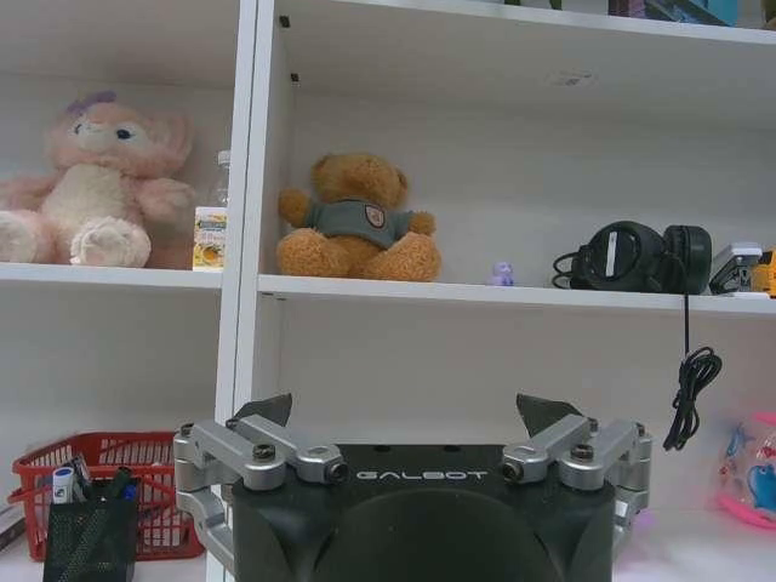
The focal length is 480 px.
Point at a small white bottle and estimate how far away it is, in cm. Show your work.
Pixel: (209, 217)
Endpoints: (195, 209), (226, 211)
Size in the image = sqrt((226 - 195)**2 + (211 - 209)**2) = 31 px
Physical size ~ 3.6 cm
Depth = focal length * physical size / size in the image = 480 * 3.6 / 31 = 55.7 cm
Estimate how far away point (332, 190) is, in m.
0.695
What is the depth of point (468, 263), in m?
0.798
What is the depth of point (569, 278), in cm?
76.7
